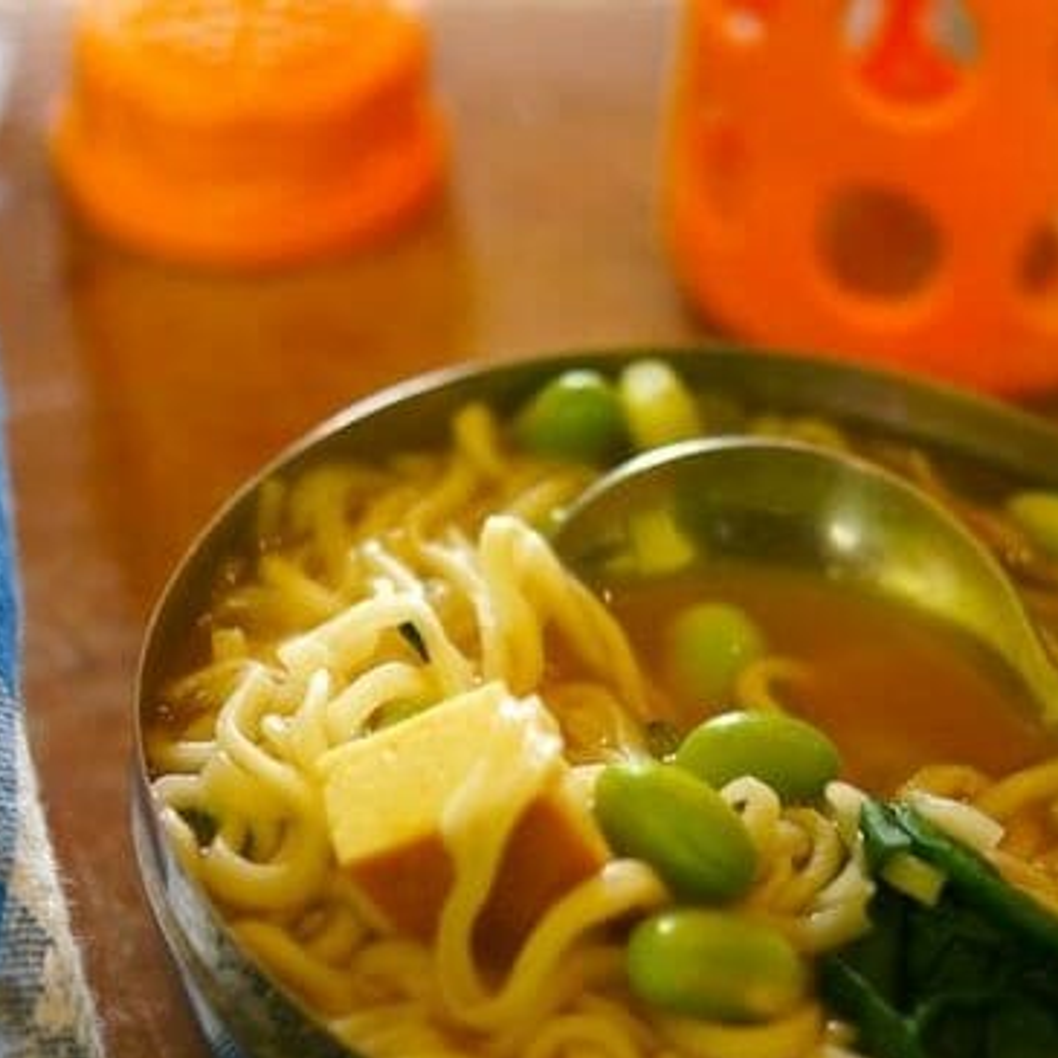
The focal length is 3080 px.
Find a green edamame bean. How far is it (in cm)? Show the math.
Location: (714, 966)
Opposite edges: (630, 952), (807, 984)
Size in the image = sqrt((807 - 630)^2 + (984 - 952)^2) = 180 px
Physical size ≈ 1.7 cm
Distance from the camera = focal length * physical size / size in the image = 3080 * 1.7 / 180 = 29.1 cm
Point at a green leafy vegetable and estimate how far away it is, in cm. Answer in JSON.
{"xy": [1004, 1001], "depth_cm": 29.1}
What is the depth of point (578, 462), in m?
0.372
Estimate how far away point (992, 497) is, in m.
0.377
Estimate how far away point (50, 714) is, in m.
0.370
